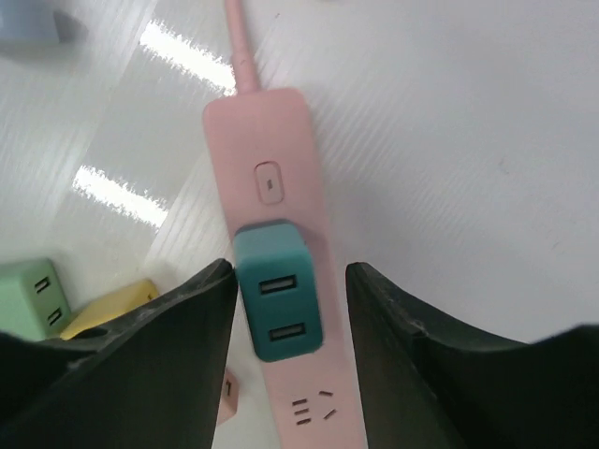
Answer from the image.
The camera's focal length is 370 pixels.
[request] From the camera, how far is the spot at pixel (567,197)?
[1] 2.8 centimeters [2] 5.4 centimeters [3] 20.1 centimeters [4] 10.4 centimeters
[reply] [3]
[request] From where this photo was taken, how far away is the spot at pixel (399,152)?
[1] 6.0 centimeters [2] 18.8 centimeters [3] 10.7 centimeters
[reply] [2]
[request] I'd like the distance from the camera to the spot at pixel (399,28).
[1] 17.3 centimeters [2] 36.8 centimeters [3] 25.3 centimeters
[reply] [1]
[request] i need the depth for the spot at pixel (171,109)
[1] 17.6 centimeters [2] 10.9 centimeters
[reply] [1]
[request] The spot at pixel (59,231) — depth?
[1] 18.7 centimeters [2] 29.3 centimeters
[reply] [1]
